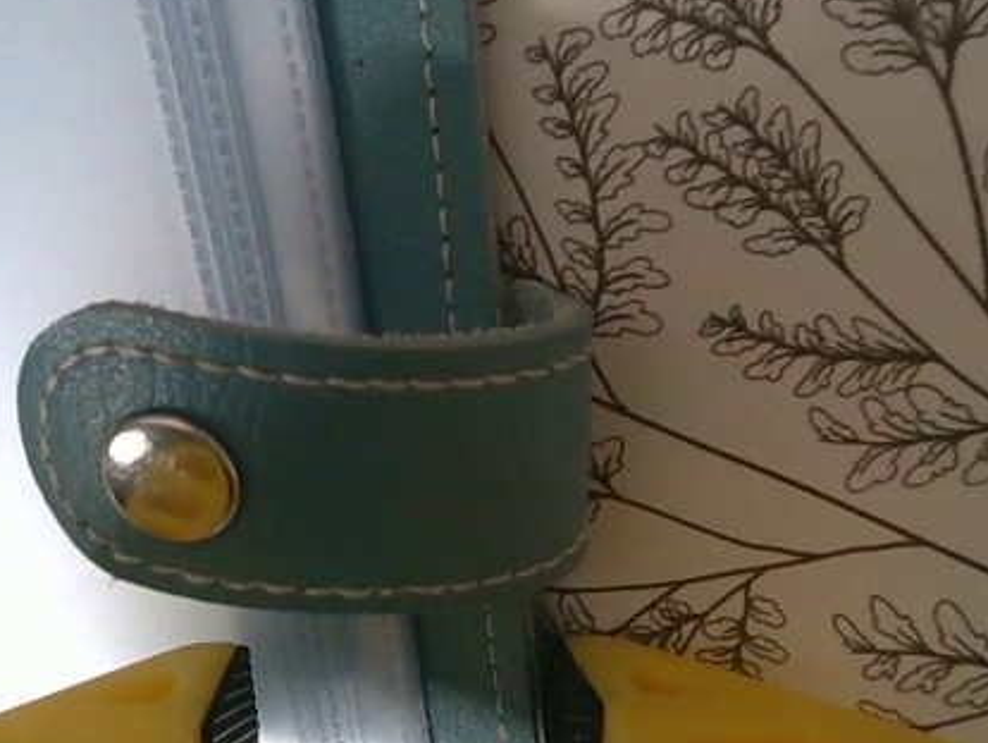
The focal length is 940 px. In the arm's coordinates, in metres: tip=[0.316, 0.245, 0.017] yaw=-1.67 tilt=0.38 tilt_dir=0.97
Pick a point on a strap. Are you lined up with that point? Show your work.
Strap: at (335, 447)
Where the gripper would land: (400, 682)
Offset right in the image ≈ 0.003 m
Offset up in the image ≈ 0.034 m
Image right, in the arm's axes = (cos(yaw), sin(yaw)) = (cos(-1.67), sin(-1.67)) = (-0.099, -0.995)
Image up, in the arm's axes = (-sin(yaw), cos(yaw)) = (0.995, -0.099)
Move = offset right × image right + offset up × image up = 0.003 × (-0.099, -0.995) + 0.034 × (0.995, -0.099) = (0.034, -0.006) m
Target = tip + move = (0.316, 0.245) + (0.034, -0.006) = (0.350, 0.239) m
Distance to move = √(0.034² + (-0.006)²) = 0.035 m
Lined up (within 0.02 m)? 0.035 ≥ 0.02, so no
